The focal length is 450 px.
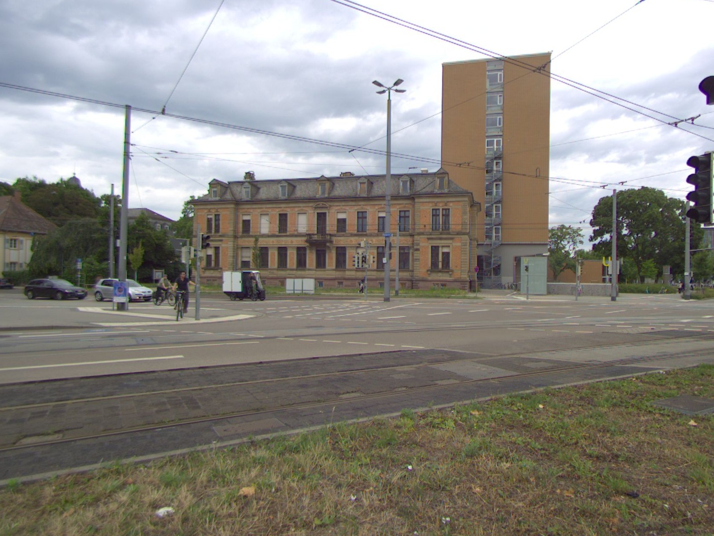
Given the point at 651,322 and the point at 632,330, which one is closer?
the point at 632,330

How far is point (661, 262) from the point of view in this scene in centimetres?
7065

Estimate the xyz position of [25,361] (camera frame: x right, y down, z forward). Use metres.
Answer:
(-5.59, 1.51, 7.74)

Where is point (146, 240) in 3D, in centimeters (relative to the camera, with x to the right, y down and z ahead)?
(-2859, -367, 6199)

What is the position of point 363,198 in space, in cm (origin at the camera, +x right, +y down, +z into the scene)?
(81, -806, 5409)

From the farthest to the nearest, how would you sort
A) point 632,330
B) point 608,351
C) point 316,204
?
point 316,204 → point 632,330 → point 608,351

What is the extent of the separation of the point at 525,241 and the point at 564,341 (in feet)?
224

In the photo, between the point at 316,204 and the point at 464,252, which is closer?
the point at 464,252

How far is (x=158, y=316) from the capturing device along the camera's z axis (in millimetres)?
16920

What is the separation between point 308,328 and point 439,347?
4806 mm

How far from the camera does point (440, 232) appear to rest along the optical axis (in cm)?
5065

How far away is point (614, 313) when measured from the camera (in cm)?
1978

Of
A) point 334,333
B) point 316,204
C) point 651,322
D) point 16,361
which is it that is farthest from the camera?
point 316,204

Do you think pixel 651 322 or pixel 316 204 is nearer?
pixel 651 322

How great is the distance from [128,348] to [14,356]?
180cm

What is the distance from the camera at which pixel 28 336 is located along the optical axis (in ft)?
36.2

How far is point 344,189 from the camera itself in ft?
183

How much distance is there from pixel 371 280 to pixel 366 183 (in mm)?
11524

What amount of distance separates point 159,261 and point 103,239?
9027mm

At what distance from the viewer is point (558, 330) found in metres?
12.9

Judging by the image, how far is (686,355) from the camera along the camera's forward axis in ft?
29.1

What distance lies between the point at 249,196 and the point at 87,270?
2196 centimetres

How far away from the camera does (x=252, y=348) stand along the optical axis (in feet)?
30.6
